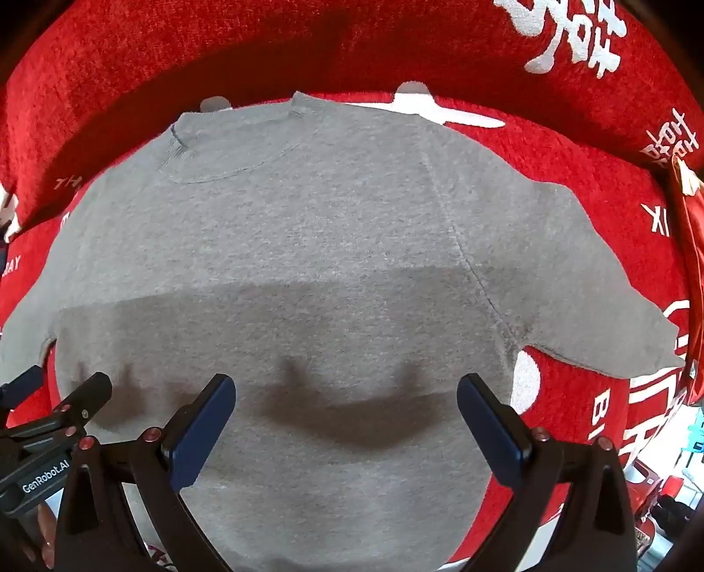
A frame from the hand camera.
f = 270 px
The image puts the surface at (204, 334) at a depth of 16.7 cm.
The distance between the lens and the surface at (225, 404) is 10.2 cm.
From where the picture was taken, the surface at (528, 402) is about 16.1 cm away.
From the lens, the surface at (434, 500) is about 14.6 cm away.
